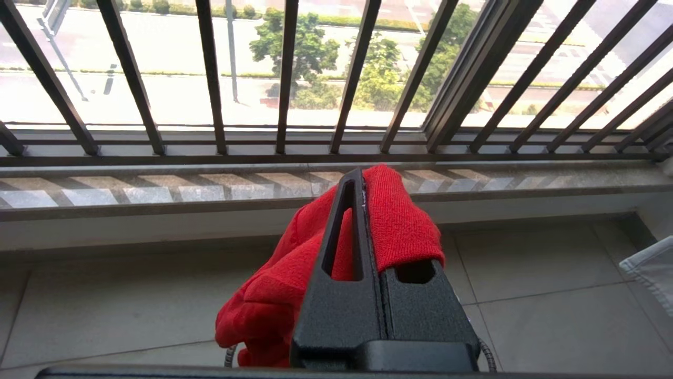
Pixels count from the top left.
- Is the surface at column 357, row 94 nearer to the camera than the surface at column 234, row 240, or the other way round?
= surface at column 357, row 94
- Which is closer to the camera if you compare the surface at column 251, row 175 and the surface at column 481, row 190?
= surface at column 251, row 175
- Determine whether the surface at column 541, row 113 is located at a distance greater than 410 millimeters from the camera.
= Yes.
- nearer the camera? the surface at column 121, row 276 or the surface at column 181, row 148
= surface at column 181, row 148
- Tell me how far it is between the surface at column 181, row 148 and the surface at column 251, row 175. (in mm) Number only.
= 165
